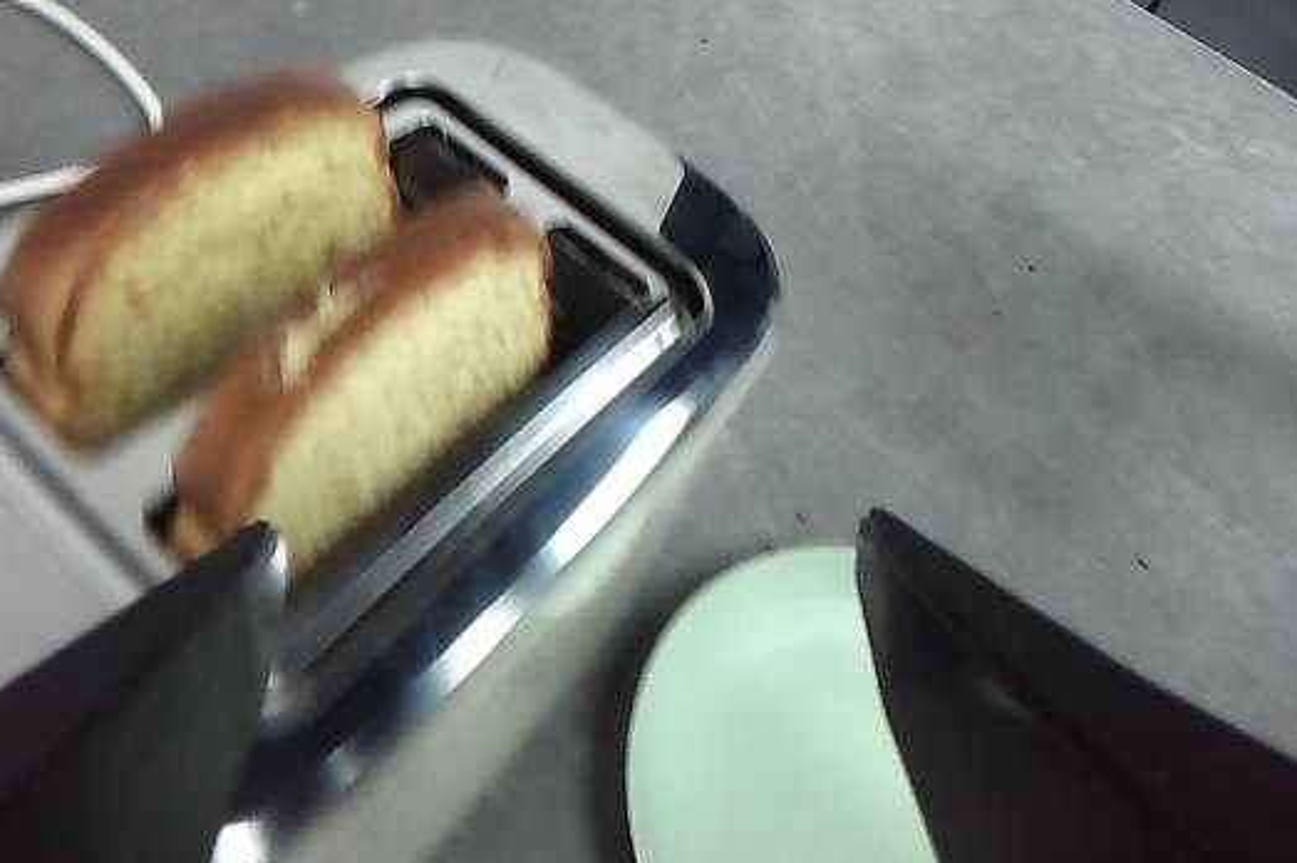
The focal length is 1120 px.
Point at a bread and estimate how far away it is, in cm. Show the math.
Location: (145, 274)
Edge pixels: (16, 383), (360, 99)
Size in pixels = √((360 − 16)² + (383 − 99)²) = 446 px
True size ≈ 10.2 cm
Distance = focal length × true size / size in pixels = 1120 × 10.2 / 446 = 25.6 cm
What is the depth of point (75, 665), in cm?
9.0
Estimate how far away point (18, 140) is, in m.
0.545
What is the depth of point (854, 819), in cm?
40.9
